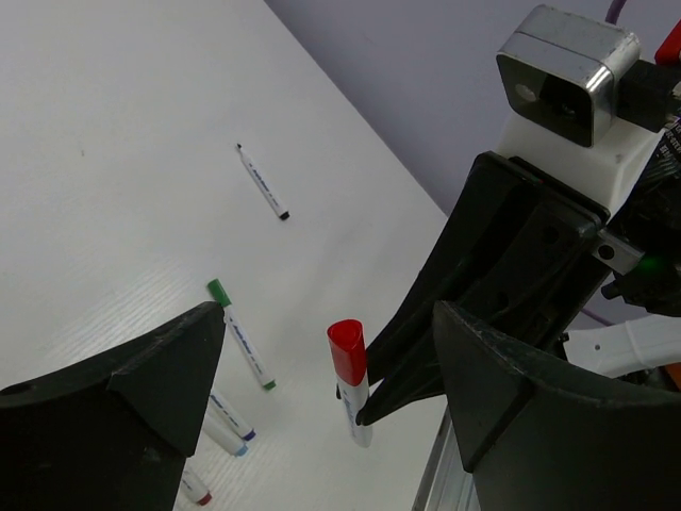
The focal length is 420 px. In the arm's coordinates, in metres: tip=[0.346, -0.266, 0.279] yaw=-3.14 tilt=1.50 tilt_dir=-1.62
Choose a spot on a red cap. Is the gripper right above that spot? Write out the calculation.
Red cap: pixel (346, 338)
Spot straight below the gripper: (143, 433)
Offset right in the picture: about 0.008 m
Offset up in the picture: about -0.011 m, after correcting for the viewing angle (in raw pixels, the point is above the landing spot)
Picture right, in the arm's axes = (cos(yaw), sin(yaw)) = (cos(-3.14), sin(-3.14)) = (-1.000, -0.002)
Picture up, in the arm's axes = (-sin(yaw), cos(yaw)) = (0.002, -1.000)
Move = offset right * picture right + offset up * picture up = 0.008 * (-1.000, -0.002) + (-0.011) * (0.002, -1.000) = (-0.008, 0.011) m
New position = tip + move = (0.346, -0.266) + (-0.008, 0.011) = (0.338, -0.255) m
Length of the move = sqrt((-0.008)^2 + 0.011^2) = 0.014 m
Lined up (within 0.02 m)? 0.014 < 0.02, so yes
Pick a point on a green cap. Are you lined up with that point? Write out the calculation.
Green cap: pixel (216, 287)
Spot straight below the gripper: (143, 433)
Offset right in the picture: about 0.032 m
Offset up in the picture: about 0.140 m
Picture right, in the arm's axes = (cos(yaw), sin(yaw)) = (cos(-3.14), sin(-3.14)) = (-1.000, -0.002)
Picture up, in the arm's axes = (-sin(yaw), cos(yaw)) = (0.002, -1.000)
Move = offset right * picture right + offset up * picture up = 0.032 * (-1.000, -0.002) + 0.140 * (0.002, -1.000) = (-0.032, -0.140) m
New position = tip + move = (0.346, -0.266) + (-0.032, -0.140) = (0.314, -0.406) m
Length of the move = sqrt((-0.032)^2 + (-0.140)^2) = 0.144 m
Lined up (within 0.02 m)? 0.144 >= 0.02, so no
